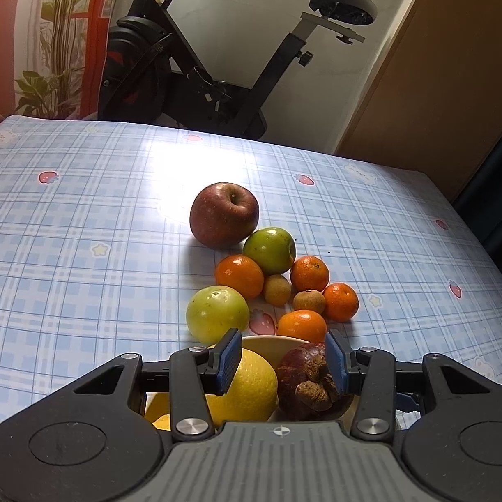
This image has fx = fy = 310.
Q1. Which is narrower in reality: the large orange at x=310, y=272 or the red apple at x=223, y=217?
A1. large orange

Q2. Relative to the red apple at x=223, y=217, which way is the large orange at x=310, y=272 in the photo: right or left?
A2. right

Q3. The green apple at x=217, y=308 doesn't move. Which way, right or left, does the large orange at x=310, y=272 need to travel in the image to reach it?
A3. left

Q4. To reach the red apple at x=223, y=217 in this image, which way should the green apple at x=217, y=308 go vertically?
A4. up

